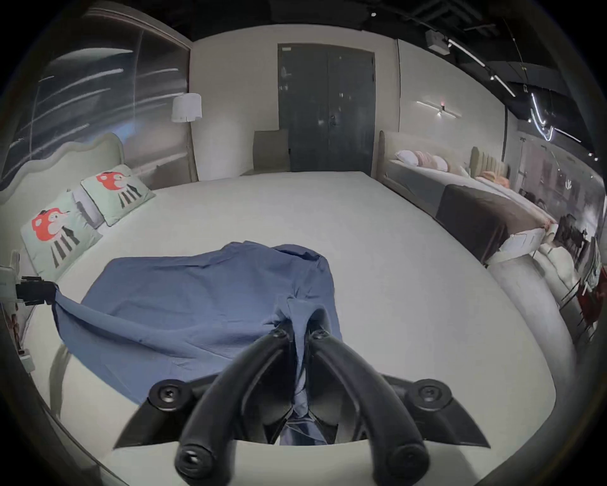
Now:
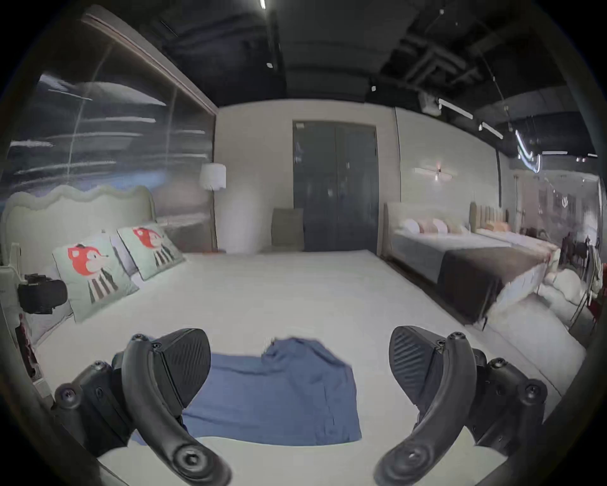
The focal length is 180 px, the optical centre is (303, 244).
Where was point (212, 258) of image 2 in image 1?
[184, 188]
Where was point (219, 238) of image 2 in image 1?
[200, 173]
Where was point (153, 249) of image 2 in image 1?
[117, 191]
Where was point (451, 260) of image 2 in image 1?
[451, 198]
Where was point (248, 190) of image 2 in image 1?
[228, 119]
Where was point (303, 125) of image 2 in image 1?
[289, 48]
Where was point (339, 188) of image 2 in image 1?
[330, 113]
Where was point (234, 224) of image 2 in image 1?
[215, 157]
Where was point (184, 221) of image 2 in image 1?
[160, 160]
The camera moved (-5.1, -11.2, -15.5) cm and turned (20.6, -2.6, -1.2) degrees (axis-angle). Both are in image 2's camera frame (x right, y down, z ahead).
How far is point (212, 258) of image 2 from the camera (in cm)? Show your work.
In image 1: (184, 188)
Lens distortion: too large to triangulate
Depth ≈ 123.3 cm
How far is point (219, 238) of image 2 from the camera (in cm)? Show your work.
In image 1: (200, 173)
Lens distortion: too large to triangulate
Depth ≈ 287.5 cm
